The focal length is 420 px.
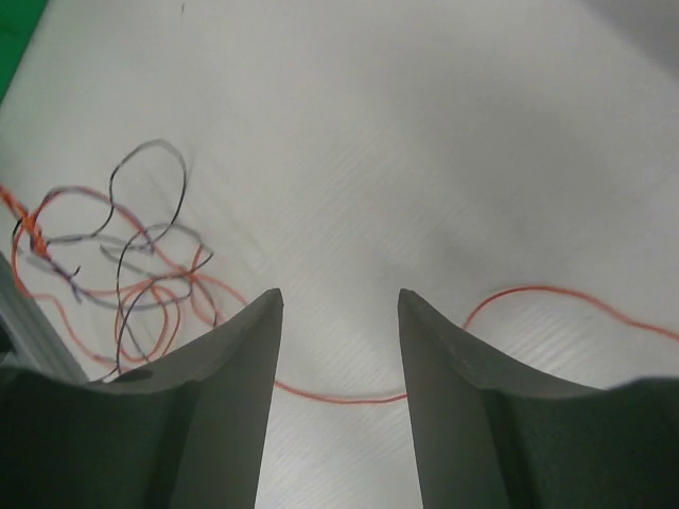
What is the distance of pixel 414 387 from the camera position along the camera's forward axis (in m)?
0.121

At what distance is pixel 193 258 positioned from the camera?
0.300m

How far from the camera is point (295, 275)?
0.273 m

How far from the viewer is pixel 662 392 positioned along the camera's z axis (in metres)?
0.033

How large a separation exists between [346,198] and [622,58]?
162 mm

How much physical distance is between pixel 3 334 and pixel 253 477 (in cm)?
37.6

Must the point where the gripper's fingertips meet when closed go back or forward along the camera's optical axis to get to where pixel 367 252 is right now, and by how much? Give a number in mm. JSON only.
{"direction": "forward", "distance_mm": 107}

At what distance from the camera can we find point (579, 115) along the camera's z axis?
0.216 m

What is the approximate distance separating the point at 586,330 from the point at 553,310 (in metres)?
0.019

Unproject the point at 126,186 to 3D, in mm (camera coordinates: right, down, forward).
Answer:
(-166, -57, 318)

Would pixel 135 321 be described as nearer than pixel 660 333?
No

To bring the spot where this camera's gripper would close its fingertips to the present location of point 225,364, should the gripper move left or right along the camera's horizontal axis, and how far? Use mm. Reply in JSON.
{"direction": "left", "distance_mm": 22}

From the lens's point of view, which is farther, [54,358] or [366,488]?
[54,358]

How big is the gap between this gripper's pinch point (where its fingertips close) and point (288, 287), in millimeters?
130

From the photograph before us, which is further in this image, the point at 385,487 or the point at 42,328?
the point at 42,328

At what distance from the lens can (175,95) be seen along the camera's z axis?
0.301 m

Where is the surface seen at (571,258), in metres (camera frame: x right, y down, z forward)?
(0.123, -0.001, 0.220)

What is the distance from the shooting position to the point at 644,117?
207 millimetres

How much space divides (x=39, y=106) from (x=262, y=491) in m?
0.360

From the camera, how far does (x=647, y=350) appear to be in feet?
0.690

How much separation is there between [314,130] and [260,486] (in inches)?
9.67

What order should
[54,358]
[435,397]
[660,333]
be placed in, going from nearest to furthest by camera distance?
[435,397] < [660,333] < [54,358]

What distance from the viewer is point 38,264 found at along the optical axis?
1.161ft

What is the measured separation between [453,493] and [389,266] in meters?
0.178

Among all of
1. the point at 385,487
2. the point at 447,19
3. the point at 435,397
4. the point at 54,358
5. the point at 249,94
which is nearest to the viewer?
the point at 435,397

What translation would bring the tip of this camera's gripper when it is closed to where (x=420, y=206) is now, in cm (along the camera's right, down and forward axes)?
(4.9, -4.9, 9.6)

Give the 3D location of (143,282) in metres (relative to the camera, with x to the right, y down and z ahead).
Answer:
(-0.151, 0.017, 0.316)
